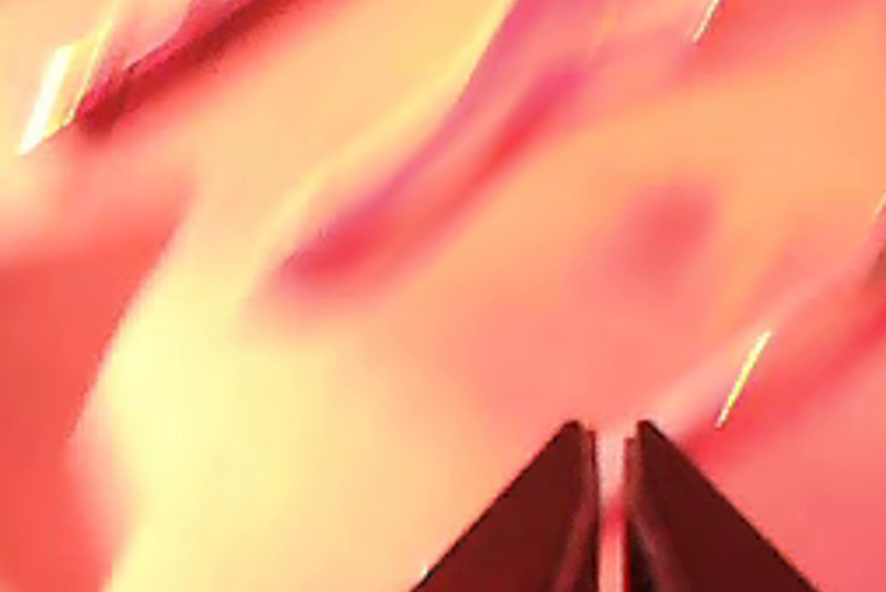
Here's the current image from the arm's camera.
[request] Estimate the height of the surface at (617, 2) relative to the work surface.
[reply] Relative to the work surface, the height of the surface at (617, 2) is 0.7 in.
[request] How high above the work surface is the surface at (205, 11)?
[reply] The surface at (205, 11) is 0.0 in above the work surface.
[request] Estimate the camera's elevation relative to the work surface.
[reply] The camera is 11.5 in above the work surface.
